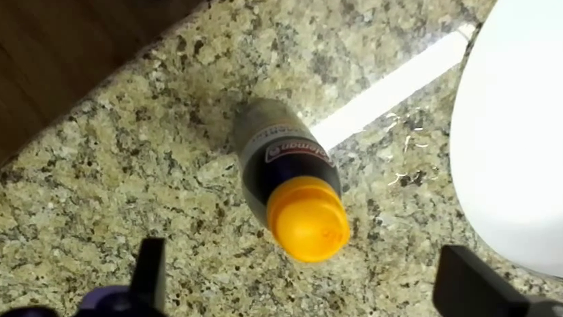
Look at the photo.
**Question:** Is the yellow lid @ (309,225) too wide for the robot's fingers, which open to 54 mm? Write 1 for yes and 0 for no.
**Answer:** 0

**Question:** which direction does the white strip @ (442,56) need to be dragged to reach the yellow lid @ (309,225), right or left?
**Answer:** left

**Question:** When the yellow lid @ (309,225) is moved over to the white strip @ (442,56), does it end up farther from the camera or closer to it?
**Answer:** farther

